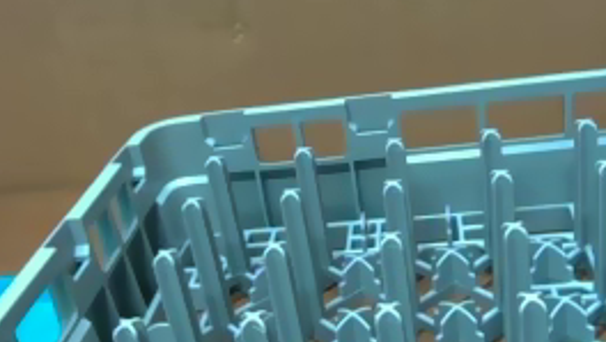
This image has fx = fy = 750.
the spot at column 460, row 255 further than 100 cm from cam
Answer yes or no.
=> No
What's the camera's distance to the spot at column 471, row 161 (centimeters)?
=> 46.6 cm
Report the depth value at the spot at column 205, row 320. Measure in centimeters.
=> 43.6 cm
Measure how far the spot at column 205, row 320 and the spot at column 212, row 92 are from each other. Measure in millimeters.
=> 247 mm
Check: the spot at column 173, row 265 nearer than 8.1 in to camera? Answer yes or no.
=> No
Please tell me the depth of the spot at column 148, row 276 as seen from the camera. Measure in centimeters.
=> 44.1 cm
